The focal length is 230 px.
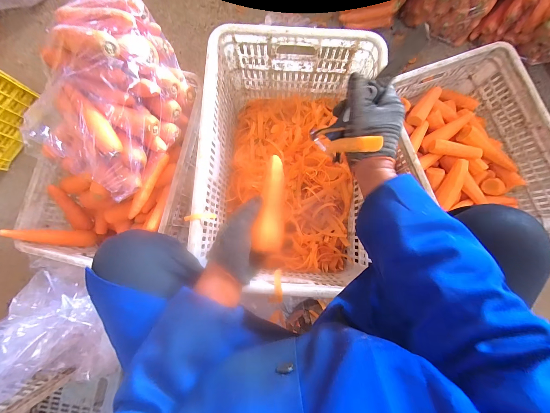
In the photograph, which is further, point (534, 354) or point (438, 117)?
point (438, 117)

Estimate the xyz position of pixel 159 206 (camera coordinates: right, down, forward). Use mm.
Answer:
(-280, 0, 565)

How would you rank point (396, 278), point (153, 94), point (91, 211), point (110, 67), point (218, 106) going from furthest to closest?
point (91, 211)
point (218, 106)
point (153, 94)
point (110, 67)
point (396, 278)

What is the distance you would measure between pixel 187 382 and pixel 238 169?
22.76 inches

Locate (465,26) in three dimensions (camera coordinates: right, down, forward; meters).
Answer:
(0.689, -0.648, 0.840)

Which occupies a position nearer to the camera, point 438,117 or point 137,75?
point 137,75

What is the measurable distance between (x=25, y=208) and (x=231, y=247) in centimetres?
59.8

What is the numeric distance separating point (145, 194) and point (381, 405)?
57.1 centimetres

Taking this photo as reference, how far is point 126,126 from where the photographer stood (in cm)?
42.1

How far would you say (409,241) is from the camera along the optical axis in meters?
0.271

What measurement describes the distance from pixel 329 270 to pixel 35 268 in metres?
0.804

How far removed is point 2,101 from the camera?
73.1 cm

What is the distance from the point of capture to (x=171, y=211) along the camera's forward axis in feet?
1.823

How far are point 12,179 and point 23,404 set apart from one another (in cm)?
76.9

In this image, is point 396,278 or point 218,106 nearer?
point 396,278

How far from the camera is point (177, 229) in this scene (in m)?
0.632

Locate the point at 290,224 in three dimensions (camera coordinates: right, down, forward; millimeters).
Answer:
(45, 51, 680)

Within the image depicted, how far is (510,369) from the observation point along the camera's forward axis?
0.618 ft

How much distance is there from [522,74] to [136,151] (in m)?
0.951

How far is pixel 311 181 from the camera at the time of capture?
0.689 m

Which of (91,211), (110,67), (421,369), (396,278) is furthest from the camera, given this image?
(91,211)

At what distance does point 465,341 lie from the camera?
223mm

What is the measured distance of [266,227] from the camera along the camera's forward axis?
34.5 centimetres
